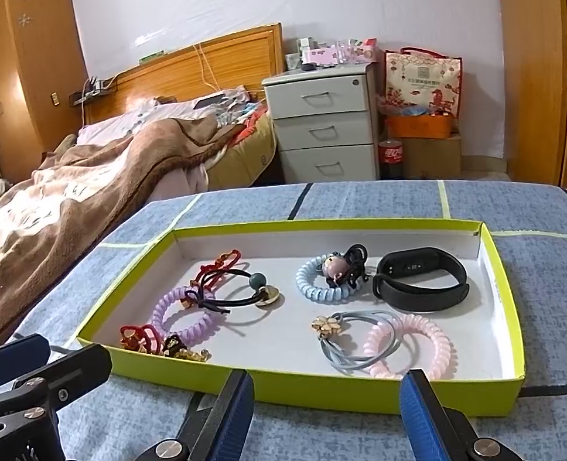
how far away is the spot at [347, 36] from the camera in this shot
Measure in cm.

Somewhere near 155.8 cm.

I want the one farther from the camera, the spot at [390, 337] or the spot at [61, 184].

It's the spot at [61, 184].

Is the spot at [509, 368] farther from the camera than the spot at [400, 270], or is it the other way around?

The spot at [400, 270] is further away.

